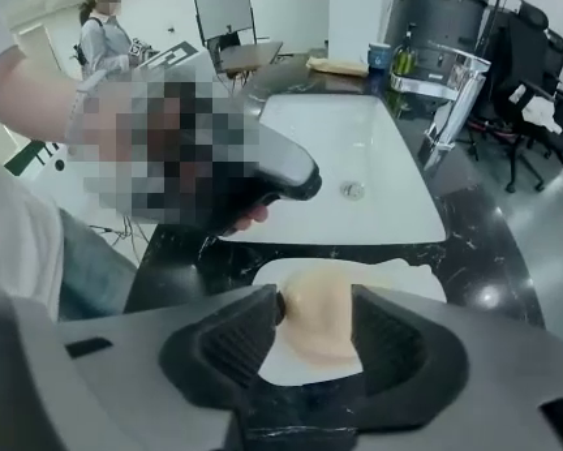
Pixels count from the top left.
In this photo, does the surface at x=334, y=248 lie less than 10 cm from the point the shot was taken from?
Answer: No
Give me the range from the camera to the surface at x=230, y=136. (in centimeters) Round it. Tell me briefly.
Answer: 11 cm or so.
So how far away from us is the surface at x=463, y=163 in this picture, in centimeters? Round it. Tell me briefly.
Answer: Close to 26 cm.
Out of the surface at x=355, y=87 and the surface at x=258, y=247, which is closer in? Tell me briefly.
Answer: The surface at x=258, y=247 is nearer the lens.
Which sits further from the lens, the surface at x=334, y=74 or the surface at x=124, y=206? Tell me briefly.
Answer: I think the surface at x=334, y=74.
How much is the distance from the surface at x=124, y=206 to the surface at x=334, y=248, in centimeters? Round it. Tell me briefly.
Answer: That's roughly 20 cm.
In three-dimensional space, how far apart are the surface at x=355, y=87 and the surface at x=334, y=74, in centimeters? Round it. Tell me briefly.
Answer: 12 cm or so.
